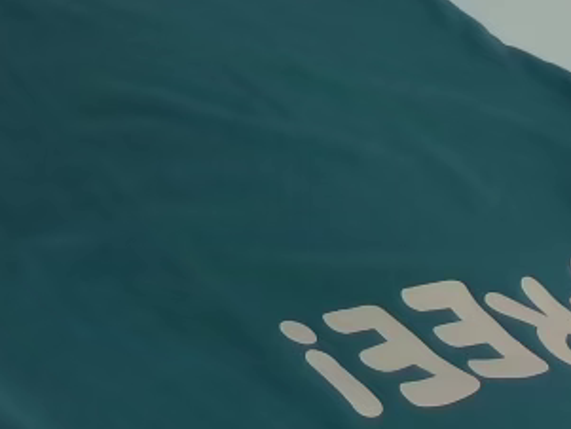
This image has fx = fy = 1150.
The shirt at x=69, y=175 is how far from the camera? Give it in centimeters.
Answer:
43.6 centimeters
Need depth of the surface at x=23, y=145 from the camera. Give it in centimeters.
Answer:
44.6 centimeters
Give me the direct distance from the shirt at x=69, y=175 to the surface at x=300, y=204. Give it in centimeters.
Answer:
9.7 centimeters
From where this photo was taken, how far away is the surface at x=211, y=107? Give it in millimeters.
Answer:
530 millimeters
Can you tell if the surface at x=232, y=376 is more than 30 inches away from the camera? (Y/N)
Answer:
N
